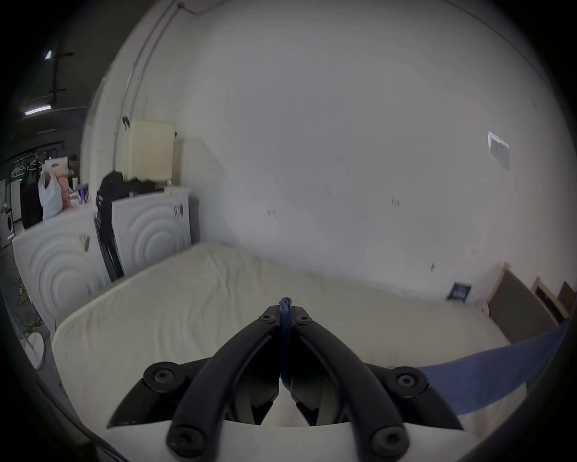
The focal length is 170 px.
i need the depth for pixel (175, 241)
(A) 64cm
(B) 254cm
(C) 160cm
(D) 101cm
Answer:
(D) 101cm
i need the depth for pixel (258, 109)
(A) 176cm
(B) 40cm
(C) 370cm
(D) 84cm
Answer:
(D) 84cm
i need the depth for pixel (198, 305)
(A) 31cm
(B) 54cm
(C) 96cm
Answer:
(B) 54cm
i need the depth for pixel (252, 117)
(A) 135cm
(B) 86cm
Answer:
(B) 86cm
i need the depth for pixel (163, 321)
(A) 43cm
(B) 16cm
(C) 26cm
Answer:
(A) 43cm
